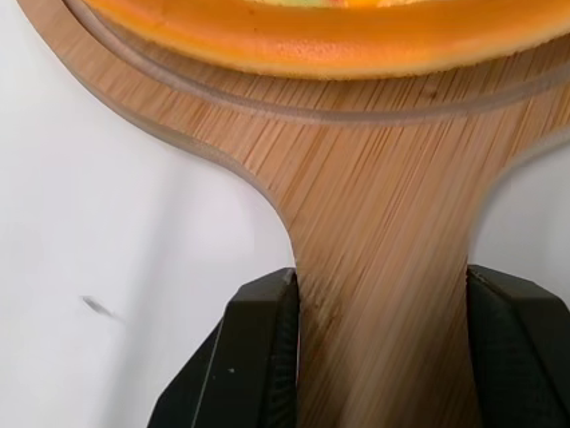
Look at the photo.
Find the distance between the surface at column 139, row 318 and the camera. Use cm. Round it. Don't use digits.
=> Eleven centimetres.
Which of these two is further from the camera: the surface at column 248, row 221, the surface at column 464, row 371?
=> The surface at column 248, row 221.
So is the surface at column 422, row 308 further from the camera than 5 centimetres, would you say? Return a boolean.
=> True
